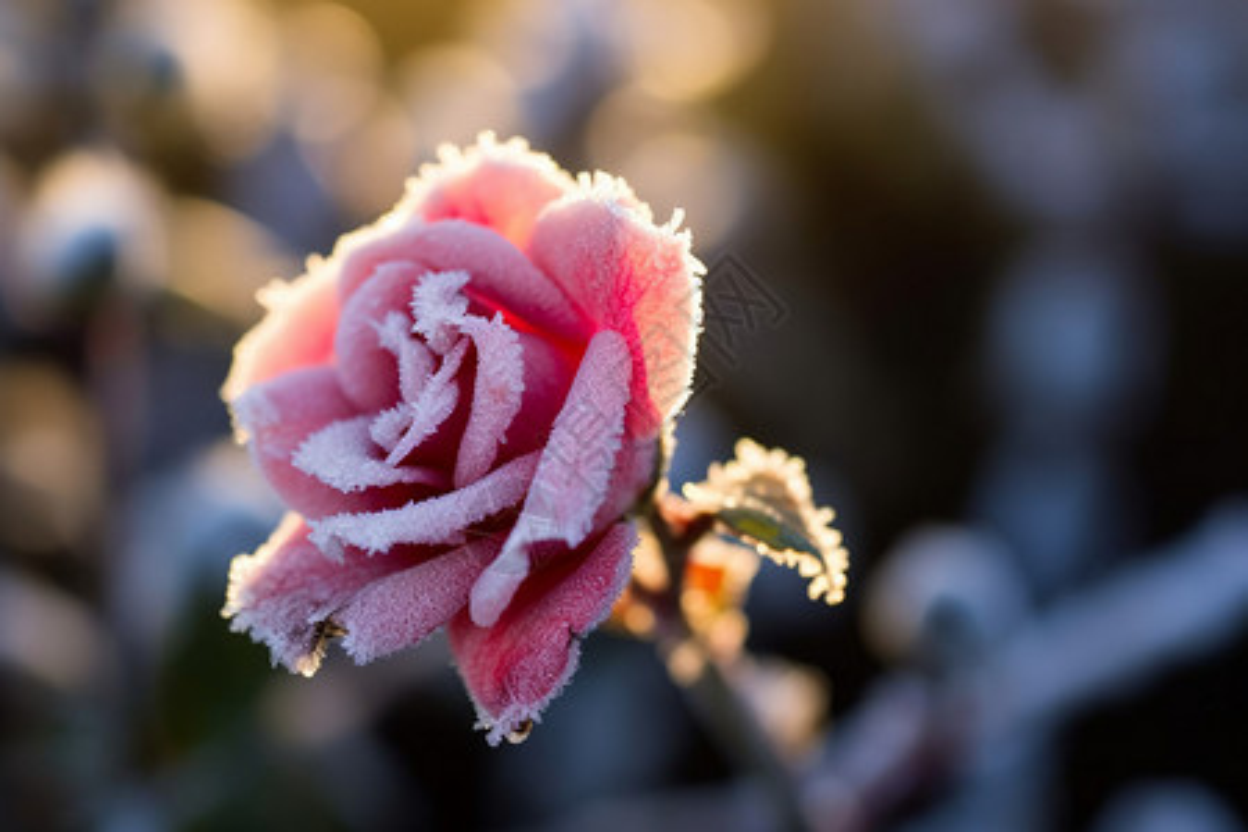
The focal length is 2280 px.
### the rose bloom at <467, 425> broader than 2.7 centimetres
yes

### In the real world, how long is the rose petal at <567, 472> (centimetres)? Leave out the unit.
3.2

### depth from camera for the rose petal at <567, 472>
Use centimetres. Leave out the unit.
23.3

